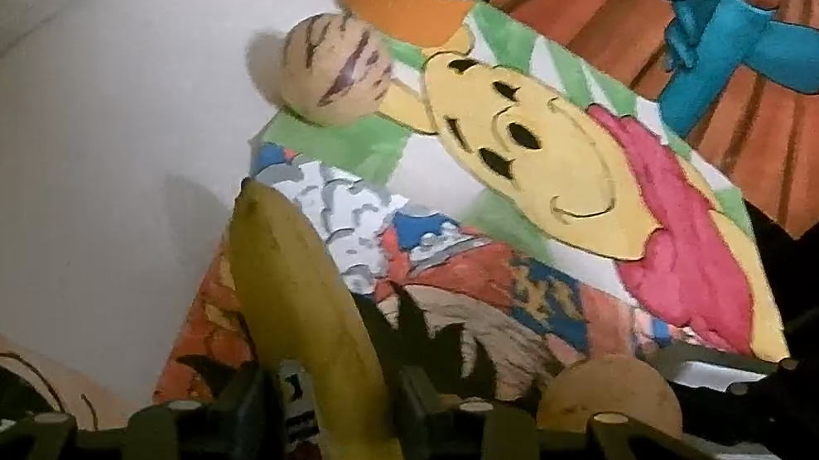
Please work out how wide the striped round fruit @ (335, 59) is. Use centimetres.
4.7
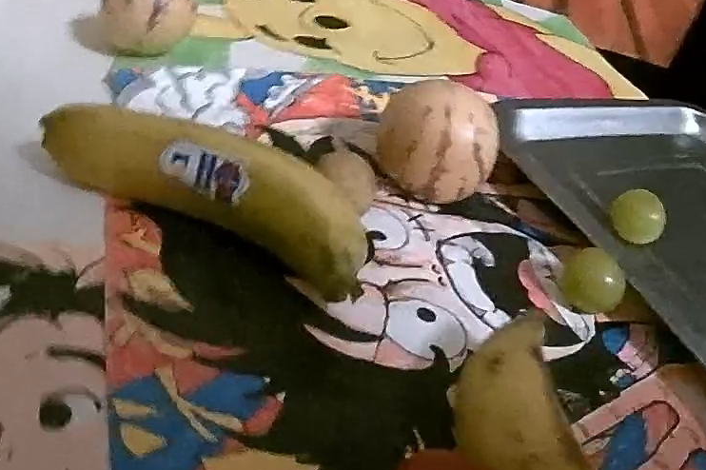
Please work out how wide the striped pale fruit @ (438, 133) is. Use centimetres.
5.0
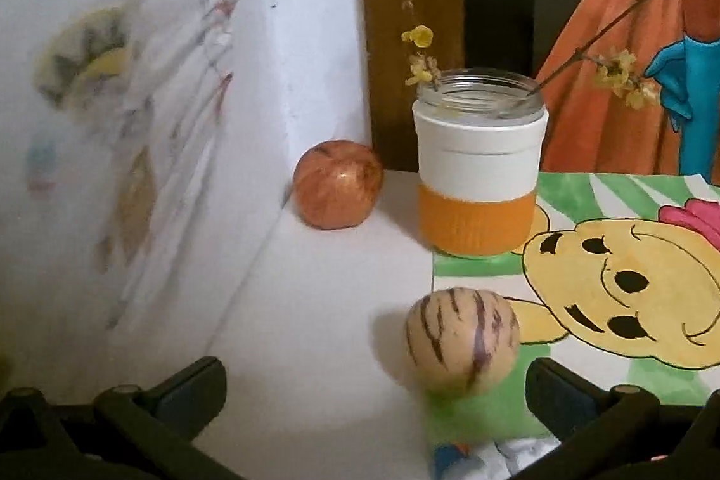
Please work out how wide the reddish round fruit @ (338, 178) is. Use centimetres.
6.1
